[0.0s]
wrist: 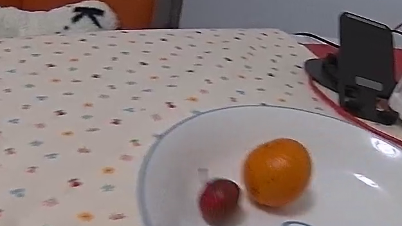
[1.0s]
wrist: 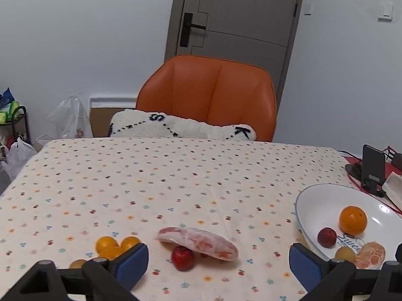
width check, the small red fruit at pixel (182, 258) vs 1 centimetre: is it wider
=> Yes.
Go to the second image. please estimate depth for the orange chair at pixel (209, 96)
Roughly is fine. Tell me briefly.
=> The orange chair at pixel (209, 96) sits about 84 centimetres away.
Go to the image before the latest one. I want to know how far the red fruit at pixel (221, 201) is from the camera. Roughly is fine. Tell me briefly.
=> The camera is 26 centimetres from the red fruit at pixel (221, 201).
